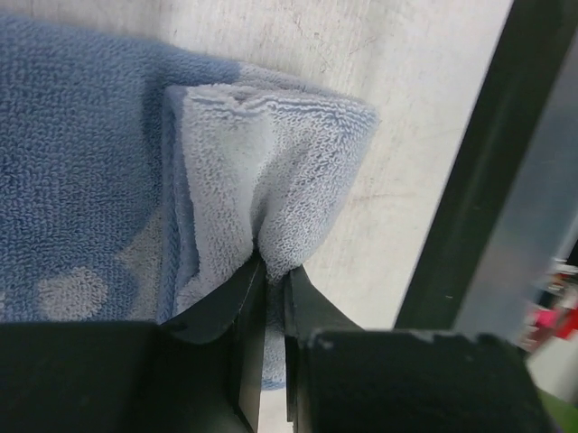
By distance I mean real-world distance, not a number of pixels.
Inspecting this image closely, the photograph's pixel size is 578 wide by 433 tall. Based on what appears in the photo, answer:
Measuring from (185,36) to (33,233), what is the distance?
0.076m

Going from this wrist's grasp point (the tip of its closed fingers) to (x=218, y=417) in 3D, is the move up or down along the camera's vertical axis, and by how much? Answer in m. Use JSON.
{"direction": "down", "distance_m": 0.017}

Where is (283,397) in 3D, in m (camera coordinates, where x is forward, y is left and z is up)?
(0.059, 0.001, -0.029)

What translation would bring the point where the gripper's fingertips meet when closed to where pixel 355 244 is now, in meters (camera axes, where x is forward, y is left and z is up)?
(0.063, -0.046, 0.003)

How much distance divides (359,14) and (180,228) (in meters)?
0.117

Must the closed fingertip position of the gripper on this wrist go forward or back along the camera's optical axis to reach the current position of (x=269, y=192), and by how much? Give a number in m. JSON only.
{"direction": "back", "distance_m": 0.034}

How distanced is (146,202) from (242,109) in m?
0.048

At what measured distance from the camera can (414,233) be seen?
0.831ft

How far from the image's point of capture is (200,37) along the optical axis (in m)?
0.114

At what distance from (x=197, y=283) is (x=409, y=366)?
0.101 m

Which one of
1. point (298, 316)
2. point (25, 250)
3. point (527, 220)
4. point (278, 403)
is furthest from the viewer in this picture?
point (527, 220)

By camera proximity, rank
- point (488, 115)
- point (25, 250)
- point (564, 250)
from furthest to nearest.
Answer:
point (564, 250) → point (488, 115) → point (25, 250)

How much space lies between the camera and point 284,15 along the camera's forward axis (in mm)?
130

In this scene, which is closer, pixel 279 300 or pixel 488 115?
pixel 279 300

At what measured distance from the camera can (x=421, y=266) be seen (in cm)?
28.1

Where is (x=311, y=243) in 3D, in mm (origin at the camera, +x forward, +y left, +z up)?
(120, -8, -8)

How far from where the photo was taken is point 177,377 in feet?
0.138

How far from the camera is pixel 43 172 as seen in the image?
100mm

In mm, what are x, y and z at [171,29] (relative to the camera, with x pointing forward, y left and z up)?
(108, 36, 59)

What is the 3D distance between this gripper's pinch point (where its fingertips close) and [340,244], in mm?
64

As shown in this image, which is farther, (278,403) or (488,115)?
(488,115)

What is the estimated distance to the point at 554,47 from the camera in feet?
0.946

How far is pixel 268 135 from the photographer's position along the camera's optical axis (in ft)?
0.349

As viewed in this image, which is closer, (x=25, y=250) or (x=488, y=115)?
(x=25, y=250)

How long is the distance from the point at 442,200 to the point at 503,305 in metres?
0.345

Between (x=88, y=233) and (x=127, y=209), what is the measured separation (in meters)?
0.014

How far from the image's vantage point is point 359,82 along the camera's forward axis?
166 mm
